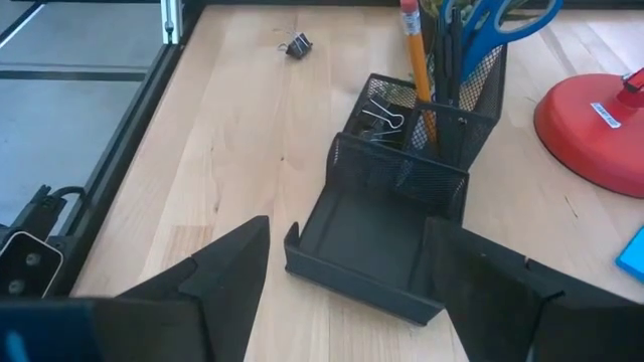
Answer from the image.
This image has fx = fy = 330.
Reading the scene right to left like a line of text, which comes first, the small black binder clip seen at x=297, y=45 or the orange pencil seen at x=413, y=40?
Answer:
The orange pencil.
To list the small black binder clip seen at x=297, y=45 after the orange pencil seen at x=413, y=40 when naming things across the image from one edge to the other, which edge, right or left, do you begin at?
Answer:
Right.
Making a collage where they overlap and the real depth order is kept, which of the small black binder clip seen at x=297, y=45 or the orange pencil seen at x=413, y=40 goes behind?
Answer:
The small black binder clip.
